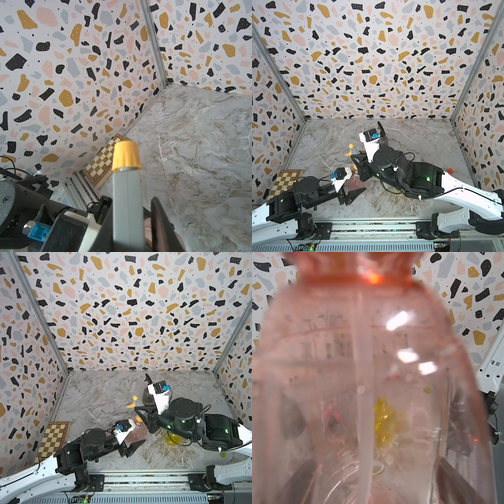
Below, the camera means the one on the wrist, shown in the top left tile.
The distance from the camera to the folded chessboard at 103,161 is 0.667 m.
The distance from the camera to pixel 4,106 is 0.504 m.
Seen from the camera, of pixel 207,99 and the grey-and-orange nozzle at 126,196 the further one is pixel 207,99.
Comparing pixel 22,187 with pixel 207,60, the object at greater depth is pixel 207,60.
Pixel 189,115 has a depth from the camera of 0.654 m.
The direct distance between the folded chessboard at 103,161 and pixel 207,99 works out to 0.576 m.
